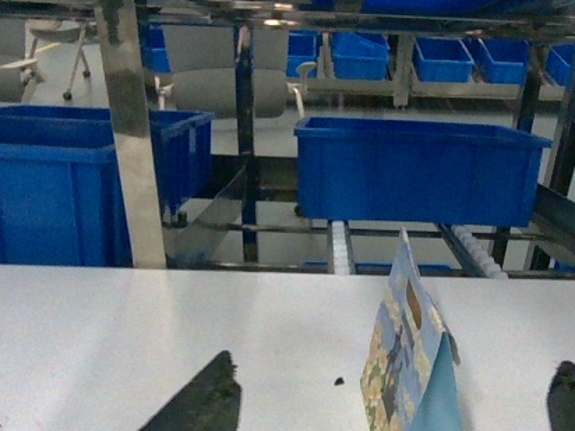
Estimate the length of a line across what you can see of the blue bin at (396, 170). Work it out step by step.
Real span ≈ 44.0 cm
Opposite edges: (297, 167), (536, 176)
Span in pixels = √((536 - 297)² + (176 - 167)²) = 239 px
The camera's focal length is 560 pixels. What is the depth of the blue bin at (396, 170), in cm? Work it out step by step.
Depth = focal length · real span / span in pixels = 560 · 44.0 / 239 = 103.1 cm
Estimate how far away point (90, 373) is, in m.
0.488
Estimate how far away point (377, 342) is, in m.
0.451
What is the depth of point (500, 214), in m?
1.063
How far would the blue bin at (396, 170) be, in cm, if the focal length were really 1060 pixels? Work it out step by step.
Depth = focal length · real span / span in pixels = 1060 · 44.0 / 239 = 195.1 cm
